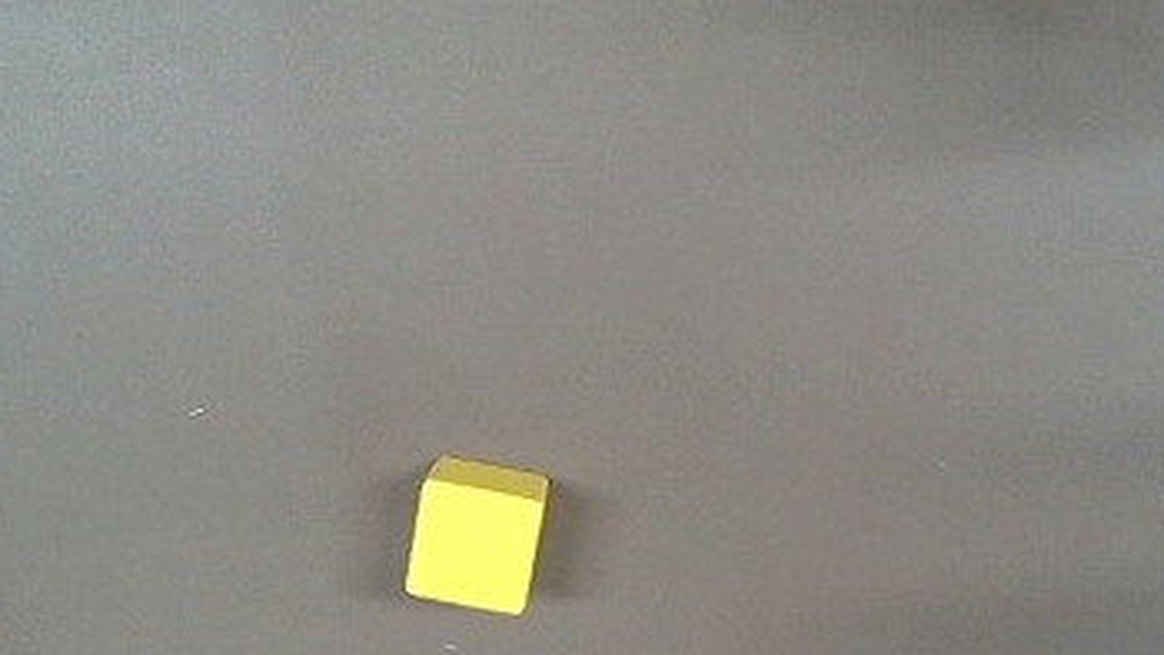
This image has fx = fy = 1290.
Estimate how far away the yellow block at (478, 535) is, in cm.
52.4
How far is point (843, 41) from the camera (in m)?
0.532
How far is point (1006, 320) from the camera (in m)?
0.555
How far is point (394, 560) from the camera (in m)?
0.577
